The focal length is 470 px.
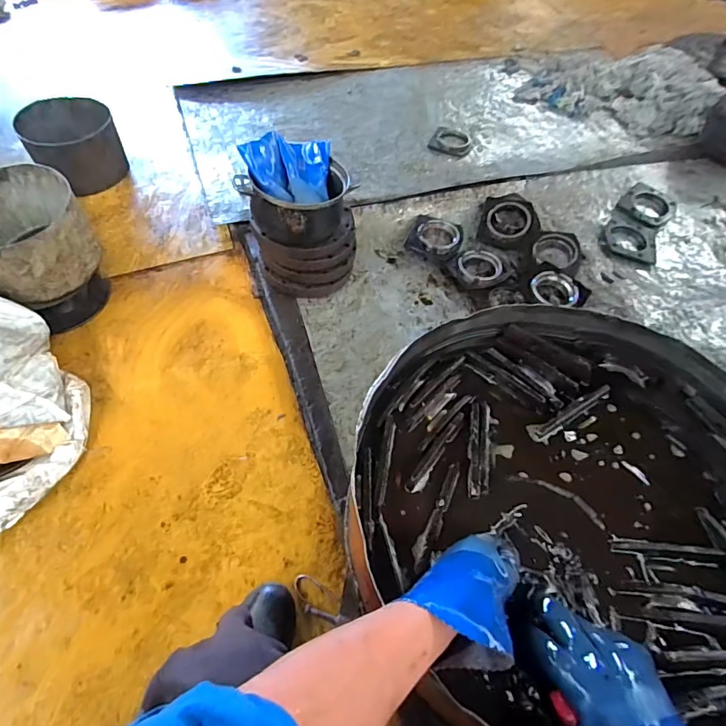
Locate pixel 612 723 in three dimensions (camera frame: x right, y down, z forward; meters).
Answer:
(0.208, 0.303, 0.409)

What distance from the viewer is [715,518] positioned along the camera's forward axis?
0.634 m

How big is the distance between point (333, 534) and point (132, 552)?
39.4 cm

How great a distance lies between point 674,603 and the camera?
0.564 metres

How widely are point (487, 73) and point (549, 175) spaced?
75.9 cm

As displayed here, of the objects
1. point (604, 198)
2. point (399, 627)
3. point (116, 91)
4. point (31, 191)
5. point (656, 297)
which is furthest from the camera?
point (116, 91)

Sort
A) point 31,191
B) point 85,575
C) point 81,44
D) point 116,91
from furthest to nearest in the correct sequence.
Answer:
point 81,44 > point 116,91 > point 31,191 > point 85,575

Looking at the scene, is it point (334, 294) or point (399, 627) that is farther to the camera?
point (334, 294)

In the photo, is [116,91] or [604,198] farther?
[116,91]

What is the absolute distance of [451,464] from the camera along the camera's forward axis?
0.639 m

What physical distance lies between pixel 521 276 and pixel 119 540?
1207 mm

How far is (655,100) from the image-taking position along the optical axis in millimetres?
1985

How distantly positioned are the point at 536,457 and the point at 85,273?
1097 millimetres

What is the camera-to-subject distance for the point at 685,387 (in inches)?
30.22

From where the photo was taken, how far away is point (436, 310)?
1.297 meters

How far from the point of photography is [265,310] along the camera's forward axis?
1.245m

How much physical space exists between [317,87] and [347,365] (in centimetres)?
143.2

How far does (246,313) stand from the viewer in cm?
124.6

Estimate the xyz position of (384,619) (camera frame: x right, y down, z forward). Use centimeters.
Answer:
(1.7, 21.9, 40.1)

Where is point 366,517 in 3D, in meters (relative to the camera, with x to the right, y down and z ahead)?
(0.002, 0.193, 0.585)

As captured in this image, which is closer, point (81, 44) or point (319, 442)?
point (319, 442)

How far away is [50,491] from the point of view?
3.048 ft

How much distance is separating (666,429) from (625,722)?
0.439m
